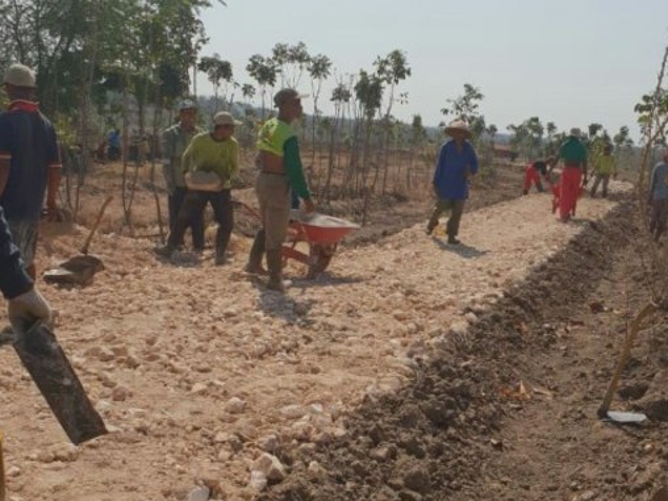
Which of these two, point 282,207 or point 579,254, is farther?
point 579,254

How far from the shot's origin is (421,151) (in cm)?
4093

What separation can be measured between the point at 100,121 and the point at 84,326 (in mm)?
22639

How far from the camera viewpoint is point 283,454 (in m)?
3.52

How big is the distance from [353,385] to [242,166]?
22009 mm

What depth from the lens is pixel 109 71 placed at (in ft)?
66.4

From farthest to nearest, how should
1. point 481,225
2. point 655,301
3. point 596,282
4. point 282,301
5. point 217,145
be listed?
point 481,225
point 596,282
point 217,145
point 282,301
point 655,301

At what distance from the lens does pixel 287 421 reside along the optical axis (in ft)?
12.7

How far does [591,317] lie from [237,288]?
338 centimetres

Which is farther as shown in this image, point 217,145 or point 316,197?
point 316,197

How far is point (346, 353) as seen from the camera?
5.06m

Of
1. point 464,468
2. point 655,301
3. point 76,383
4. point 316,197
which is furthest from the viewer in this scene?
point 316,197

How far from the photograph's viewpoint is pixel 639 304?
8022mm

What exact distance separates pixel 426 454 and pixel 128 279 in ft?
12.3

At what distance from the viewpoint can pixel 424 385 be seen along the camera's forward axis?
469cm

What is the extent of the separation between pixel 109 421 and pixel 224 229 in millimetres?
4424

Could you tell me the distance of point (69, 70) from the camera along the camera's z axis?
20400 millimetres

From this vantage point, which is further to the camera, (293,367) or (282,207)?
(282,207)

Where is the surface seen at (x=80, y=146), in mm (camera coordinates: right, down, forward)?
(-3842, -1578, 12110)

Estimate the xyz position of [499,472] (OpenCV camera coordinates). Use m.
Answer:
(0.87, 1.17, 4.13)

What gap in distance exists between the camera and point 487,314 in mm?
6396

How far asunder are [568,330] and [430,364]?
235 cm

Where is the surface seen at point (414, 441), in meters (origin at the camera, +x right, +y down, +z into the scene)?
(0.41, 0.97, 3.99)
